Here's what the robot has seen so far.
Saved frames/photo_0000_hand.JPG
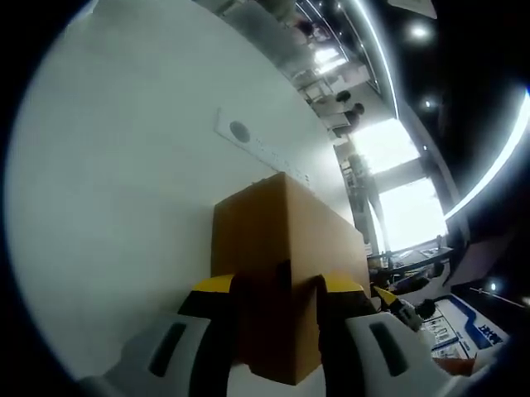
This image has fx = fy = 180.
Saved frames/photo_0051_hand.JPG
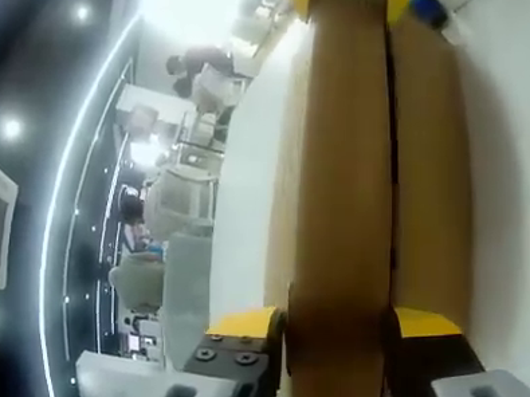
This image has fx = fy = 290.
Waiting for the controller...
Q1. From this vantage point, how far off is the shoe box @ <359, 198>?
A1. 11.2 centimeters.

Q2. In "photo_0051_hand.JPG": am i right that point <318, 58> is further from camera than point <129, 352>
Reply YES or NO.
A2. NO.

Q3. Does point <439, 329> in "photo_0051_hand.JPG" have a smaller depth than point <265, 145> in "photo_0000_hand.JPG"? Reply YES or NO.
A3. YES.

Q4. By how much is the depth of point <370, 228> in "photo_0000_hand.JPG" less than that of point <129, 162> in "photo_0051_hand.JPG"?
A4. 223.2 centimeters.

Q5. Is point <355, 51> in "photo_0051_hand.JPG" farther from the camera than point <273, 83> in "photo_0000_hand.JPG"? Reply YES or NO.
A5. NO.

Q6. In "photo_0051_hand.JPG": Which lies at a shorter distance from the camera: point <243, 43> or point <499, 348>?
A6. Point <499, 348>.

